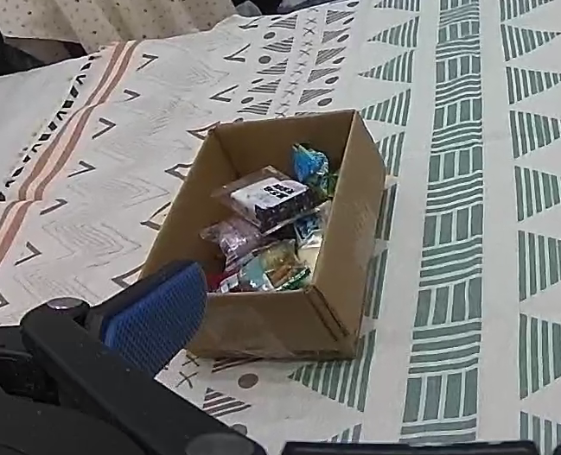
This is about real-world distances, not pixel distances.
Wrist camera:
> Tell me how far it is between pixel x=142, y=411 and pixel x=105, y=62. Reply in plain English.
roughly 42.1 inches
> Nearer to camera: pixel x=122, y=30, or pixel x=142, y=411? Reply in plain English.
Going with pixel x=142, y=411.
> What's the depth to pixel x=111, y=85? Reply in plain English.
39.4 inches or so.
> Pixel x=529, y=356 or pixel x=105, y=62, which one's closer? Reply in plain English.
Closer: pixel x=529, y=356
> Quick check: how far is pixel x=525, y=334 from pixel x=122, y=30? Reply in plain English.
Roughly 38.7 inches in a straight line.
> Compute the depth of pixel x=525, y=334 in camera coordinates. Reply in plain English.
Somewhere near 17.4 inches.
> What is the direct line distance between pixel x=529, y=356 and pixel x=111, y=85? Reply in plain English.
About 31.2 inches.
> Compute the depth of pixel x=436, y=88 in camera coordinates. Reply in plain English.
Close to 27.0 inches.
